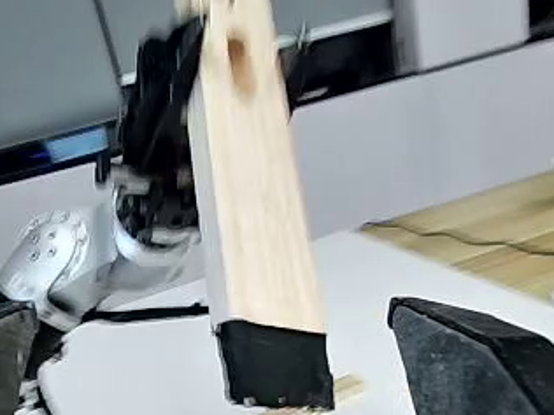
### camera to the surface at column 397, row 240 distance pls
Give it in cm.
Estimated at 104.5cm.

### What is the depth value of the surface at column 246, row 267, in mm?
225mm or so.

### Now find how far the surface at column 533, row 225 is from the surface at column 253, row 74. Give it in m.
I get 0.835m.

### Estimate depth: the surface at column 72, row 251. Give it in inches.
That's 12.8in.

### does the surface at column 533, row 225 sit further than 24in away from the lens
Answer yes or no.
yes

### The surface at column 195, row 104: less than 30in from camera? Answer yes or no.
yes

